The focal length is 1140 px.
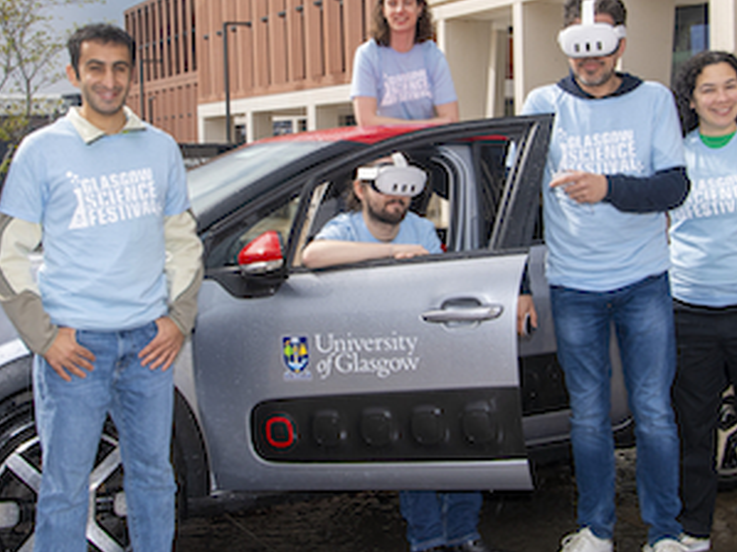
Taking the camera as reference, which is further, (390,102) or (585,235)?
(390,102)

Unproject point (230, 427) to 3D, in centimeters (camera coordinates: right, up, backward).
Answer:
(-43, -47, -362)

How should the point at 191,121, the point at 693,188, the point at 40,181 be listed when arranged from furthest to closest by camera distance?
the point at 191,121 > the point at 693,188 > the point at 40,181

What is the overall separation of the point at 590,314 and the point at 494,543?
109cm

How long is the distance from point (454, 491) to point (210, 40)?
185ft

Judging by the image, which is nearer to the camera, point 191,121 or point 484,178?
point 484,178

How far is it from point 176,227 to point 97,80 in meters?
0.49

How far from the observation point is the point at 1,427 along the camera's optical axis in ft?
11.5

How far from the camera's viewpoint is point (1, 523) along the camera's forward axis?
353cm

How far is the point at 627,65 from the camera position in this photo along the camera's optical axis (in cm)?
2022

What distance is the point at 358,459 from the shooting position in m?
3.58

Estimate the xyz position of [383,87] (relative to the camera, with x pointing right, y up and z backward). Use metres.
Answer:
(0.07, 0.85, -5.12)

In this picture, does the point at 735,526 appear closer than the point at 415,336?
No

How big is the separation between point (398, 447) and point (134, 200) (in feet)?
3.61

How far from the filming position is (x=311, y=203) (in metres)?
3.93

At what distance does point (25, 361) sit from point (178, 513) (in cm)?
68

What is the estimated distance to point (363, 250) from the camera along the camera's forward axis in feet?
11.9

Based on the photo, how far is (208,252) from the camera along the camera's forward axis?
3.70m

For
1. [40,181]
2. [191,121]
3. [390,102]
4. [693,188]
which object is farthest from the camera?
[191,121]

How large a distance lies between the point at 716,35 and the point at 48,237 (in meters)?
15.3

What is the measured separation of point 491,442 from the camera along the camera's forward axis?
3506 millimetres

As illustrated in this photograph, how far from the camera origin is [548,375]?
398cm

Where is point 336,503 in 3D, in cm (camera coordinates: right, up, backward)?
(-13, -94, -481)
